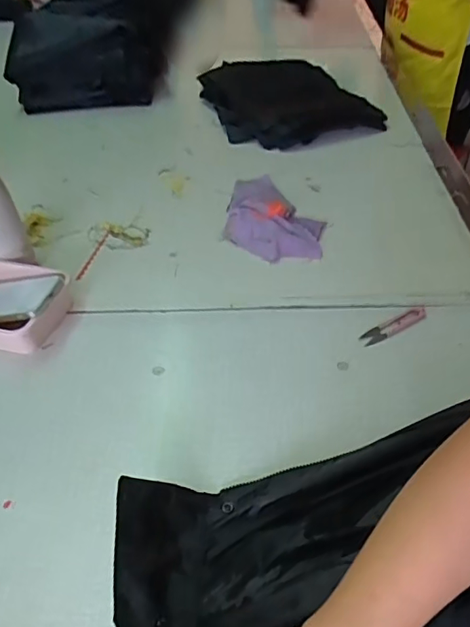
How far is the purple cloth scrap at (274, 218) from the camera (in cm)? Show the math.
Edges: (224, 226), (326, 225)
Physical size ≈ 16.1 cm
Size in the image = √((326 − 224)² + (226 − 225)²) = 102 px
Focal length ≈ 510 px
Depth = focal length × physical size / size in the image = 510 × 16.1 / 102 = 80.5 cm
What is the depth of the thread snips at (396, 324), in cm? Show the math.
Edges: (360, 341), (425, 308)
Physical size ≈ 9.2 cm
Size in the image = √((425 − 360)² + (341 − 308)²) = 73 px
Depth = focal length × physical size / size in the image = 510 × 9.2 / 73 = 64.3 cm
